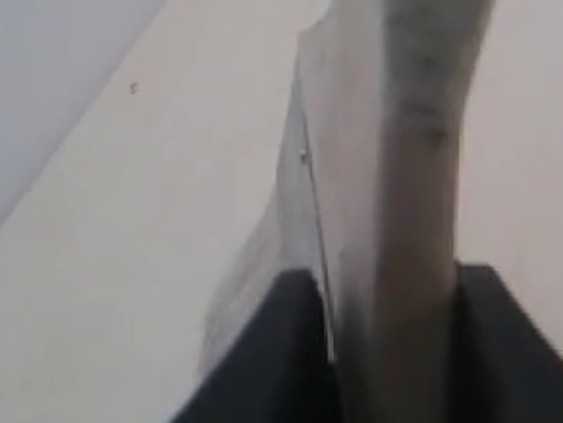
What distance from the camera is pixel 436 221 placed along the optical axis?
9.1cm

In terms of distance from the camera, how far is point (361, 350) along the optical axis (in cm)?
9.6

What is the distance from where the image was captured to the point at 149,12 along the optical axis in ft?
1.131

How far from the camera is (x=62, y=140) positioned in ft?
1.055

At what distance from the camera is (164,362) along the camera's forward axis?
0.217 metres

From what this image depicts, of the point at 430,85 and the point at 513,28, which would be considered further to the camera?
the point at 513,28

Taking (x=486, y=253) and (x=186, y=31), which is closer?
(x=486, y=253)

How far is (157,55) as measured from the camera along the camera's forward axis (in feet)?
1.080

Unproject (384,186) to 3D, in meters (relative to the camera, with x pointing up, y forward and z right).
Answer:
(0.002, 0.090, 0.010)

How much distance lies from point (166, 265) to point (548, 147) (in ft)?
0.336

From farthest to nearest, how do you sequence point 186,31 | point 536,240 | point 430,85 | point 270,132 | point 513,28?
point 186,31 → point 270,132 → point 513,28 → point 536,240 → point 430,85

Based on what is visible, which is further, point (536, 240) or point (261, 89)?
point (261, 89)

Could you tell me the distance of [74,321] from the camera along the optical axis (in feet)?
0.823

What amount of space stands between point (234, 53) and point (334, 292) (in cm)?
20.3

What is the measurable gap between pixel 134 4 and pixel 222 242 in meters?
0.139

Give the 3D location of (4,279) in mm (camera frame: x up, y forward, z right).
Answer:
(-18, 288, -79)

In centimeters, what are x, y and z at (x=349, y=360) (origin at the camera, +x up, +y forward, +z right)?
(-1.5, 9.8, 0.7)

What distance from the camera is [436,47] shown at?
0.281 ft

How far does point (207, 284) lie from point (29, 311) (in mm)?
66

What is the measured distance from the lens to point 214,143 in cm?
26.6

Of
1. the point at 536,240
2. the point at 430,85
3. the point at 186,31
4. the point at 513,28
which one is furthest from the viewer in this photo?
the point at 186,31

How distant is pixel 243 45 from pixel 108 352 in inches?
4.21

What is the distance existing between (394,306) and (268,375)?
0.044 feet
